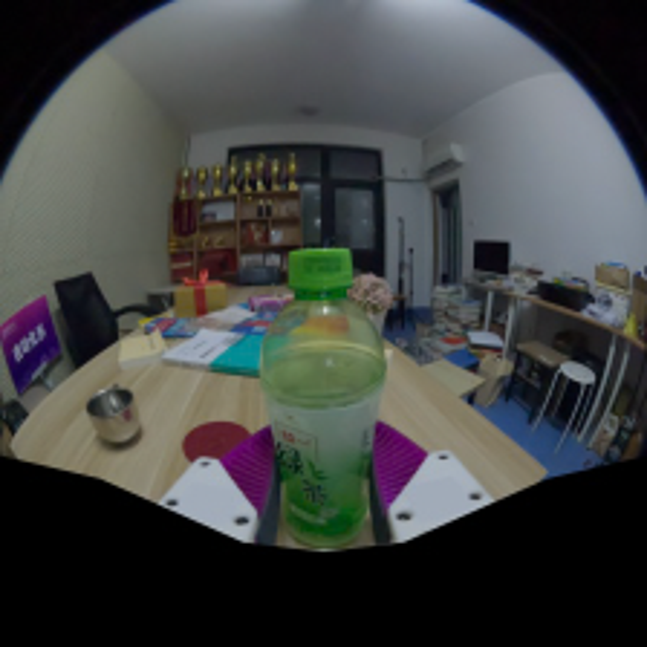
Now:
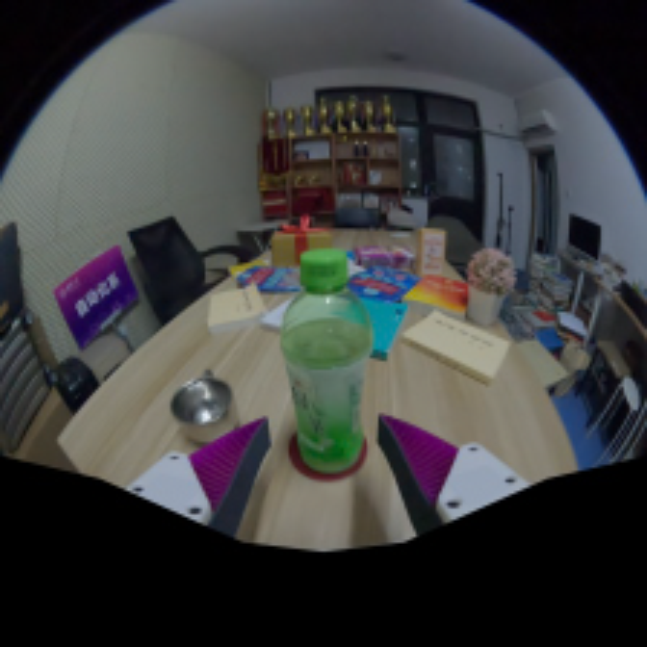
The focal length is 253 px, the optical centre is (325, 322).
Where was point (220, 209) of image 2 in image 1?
[131, 264]
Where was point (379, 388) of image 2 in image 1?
hidden
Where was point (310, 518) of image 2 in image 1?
out of view
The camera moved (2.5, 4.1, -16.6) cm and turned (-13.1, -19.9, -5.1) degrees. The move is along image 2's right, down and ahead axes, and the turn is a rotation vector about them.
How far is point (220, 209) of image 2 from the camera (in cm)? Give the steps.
In image 1: (131, 264)
Lens distortion: too large to triangulate
Depth by eye ~ 247.1 cm
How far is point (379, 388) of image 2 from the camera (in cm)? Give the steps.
In image 1: hidden, so can't triangulate
Depth by eye ~ 33.6 cm
